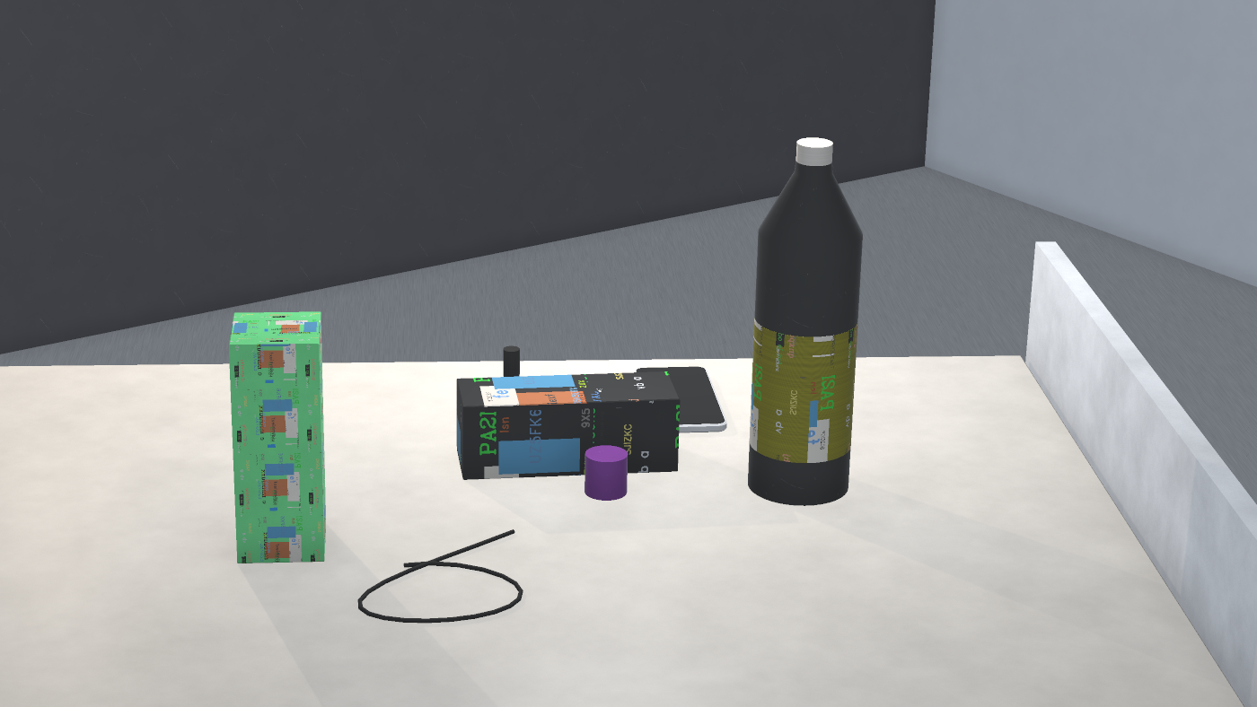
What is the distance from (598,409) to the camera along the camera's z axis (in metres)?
2.17

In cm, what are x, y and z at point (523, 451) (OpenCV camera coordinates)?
(-9.1, 8.6, 217.1)

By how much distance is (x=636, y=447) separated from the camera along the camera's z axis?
2.19 m

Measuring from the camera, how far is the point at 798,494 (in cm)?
213.4

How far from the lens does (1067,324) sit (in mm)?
2342

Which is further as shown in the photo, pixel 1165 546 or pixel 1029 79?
pixel 1029 79

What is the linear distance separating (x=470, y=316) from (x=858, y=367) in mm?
2409

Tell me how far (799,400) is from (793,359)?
3.7 cm

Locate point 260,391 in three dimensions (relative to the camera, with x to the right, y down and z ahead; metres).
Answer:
(-0.289, 0.030, 1.957)

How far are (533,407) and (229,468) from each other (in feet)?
0.90

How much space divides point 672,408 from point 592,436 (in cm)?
7.4

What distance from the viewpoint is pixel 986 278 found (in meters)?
5.07

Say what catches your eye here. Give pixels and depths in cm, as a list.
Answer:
- bottle [805, 337]: 208.2 cm

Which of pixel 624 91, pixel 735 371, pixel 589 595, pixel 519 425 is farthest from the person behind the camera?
pixel 624 91

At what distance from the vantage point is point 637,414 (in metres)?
2.17

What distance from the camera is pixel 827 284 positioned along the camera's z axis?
206.7 cm

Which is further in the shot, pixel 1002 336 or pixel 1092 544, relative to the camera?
pixel 1002 336

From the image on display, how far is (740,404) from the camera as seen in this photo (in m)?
2.35
